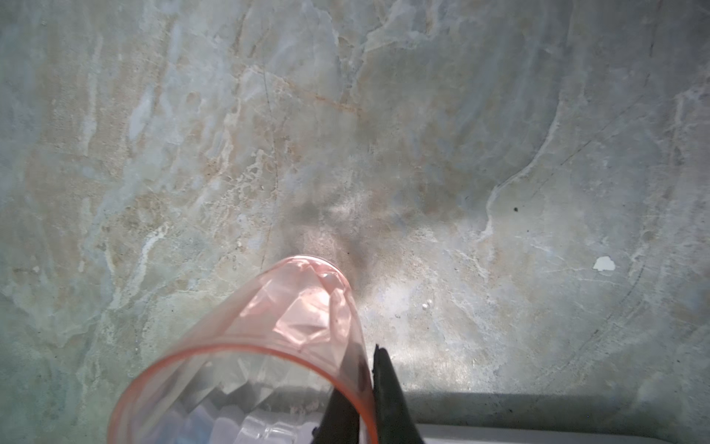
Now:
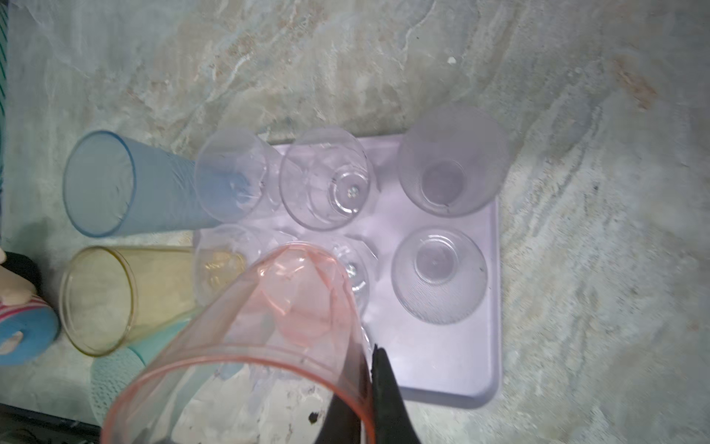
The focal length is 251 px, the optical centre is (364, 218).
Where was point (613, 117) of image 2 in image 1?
out of view
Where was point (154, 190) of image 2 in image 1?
out of view
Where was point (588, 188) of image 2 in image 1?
out of view
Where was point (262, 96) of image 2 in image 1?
[204, 307]
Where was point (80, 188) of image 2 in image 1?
out of view
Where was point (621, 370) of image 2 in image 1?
out of view
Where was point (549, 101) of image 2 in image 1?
out of view
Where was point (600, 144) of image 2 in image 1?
out of view
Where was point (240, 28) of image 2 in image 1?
[133, 176]
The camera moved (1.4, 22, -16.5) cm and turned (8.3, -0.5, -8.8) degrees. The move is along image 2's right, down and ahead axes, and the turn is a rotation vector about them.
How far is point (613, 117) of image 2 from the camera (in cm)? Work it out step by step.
In image 1: out of view, so can't triangulate
Depth by eye: about 24.0 cm
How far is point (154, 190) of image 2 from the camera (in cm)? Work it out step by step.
In image 1: out of view, so can't triangulate
Depth by eye: about 20.5 cm
